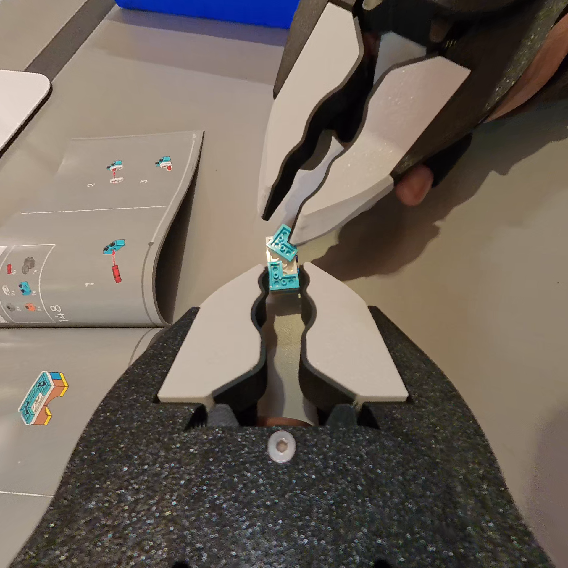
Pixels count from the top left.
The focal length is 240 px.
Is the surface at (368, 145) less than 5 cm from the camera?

no

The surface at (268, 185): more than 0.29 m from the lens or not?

no

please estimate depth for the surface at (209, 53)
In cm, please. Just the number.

25.3

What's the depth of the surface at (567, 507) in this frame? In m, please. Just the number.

0.113

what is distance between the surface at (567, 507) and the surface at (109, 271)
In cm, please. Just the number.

26.5

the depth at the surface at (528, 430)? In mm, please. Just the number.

124

